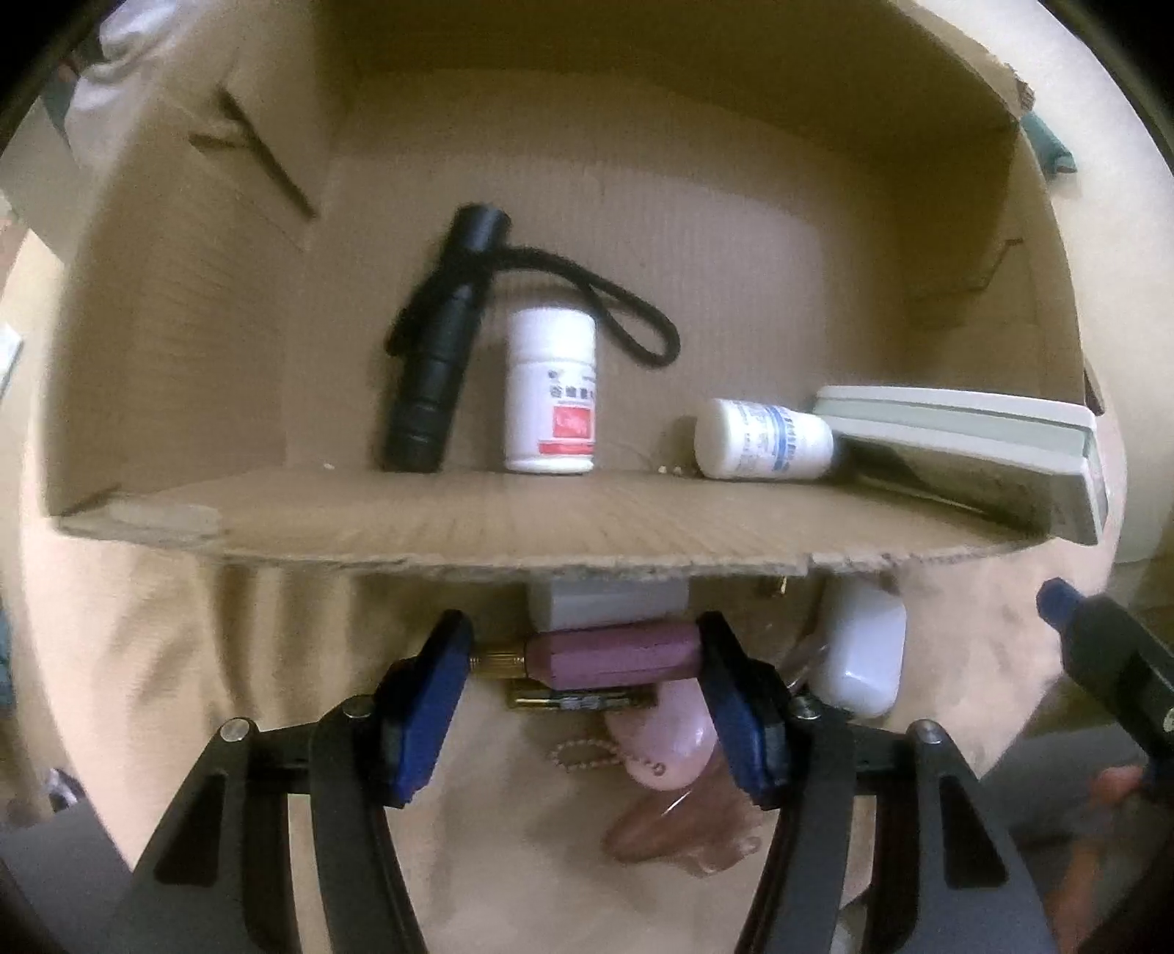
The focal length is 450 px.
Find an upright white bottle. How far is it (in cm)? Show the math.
Pixel: (552, 393)
Opposite edges: (505, 388), (595, 391)
Apparent span = √((595 − 505)² + (391 − 388)²) = 90 px
True span ≈ 2.6 cm
Depth = focal length × true span ÷ apparent span = 450 × 2.6 ÷ 90 = 13.0 cm
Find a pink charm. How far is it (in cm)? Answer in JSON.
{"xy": [661, 742], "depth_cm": 12.0}
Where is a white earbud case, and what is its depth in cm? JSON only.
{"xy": [859, 654], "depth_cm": 13.3}
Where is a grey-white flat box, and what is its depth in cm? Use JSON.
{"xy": [962, 441], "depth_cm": 9.2}
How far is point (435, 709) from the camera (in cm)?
8.6
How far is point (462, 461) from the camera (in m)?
0.137
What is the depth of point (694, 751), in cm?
12.1
